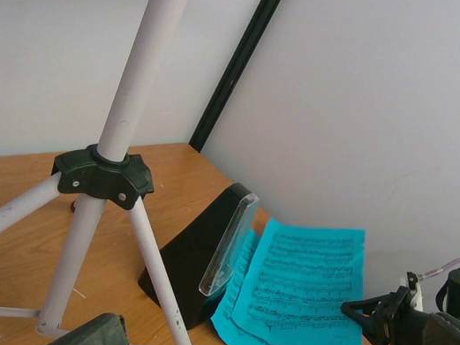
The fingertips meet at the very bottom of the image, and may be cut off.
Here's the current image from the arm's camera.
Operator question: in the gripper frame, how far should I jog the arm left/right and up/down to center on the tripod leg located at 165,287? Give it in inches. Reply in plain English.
The in-plane displacement from the gripper axis to the tripod leg located at 165,287 amounts to 3.4 inches left and 4.1 inches down.
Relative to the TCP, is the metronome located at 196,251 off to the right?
no
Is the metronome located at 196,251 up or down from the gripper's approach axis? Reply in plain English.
In the gripper frame, pointing straight at the metronome located at 196,251 requires the gripper to move down.
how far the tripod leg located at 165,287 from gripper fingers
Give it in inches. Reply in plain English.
Measured from the fingertips, the tripod leg located at 165,287 is 8.1 inches away.
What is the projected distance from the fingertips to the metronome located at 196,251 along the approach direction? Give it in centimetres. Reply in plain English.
The gripper's remaining advance to be level with the metronome located at 196,251 is 30.3 centimetres.
